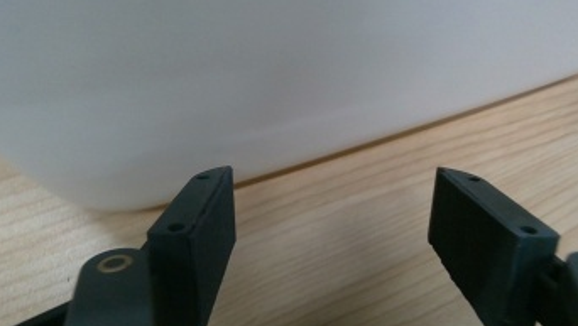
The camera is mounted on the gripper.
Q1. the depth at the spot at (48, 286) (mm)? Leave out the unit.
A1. 115

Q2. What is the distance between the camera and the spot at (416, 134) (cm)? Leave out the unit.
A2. 14.6

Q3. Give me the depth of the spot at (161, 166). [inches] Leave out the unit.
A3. 4.2

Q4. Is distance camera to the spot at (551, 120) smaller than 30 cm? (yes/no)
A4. Yes

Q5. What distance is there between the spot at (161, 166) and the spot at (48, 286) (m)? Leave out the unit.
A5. 0.056

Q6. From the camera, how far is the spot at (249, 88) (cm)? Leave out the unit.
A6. 8.9

